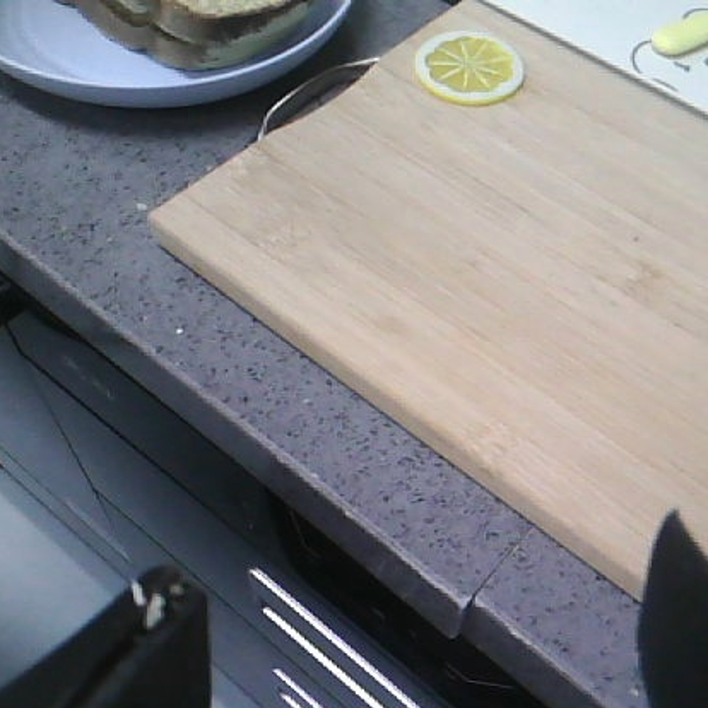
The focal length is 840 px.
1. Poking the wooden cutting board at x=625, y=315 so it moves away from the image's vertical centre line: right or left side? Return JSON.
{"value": "left"}
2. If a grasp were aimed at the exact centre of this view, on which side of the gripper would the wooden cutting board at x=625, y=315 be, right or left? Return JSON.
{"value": "right"}
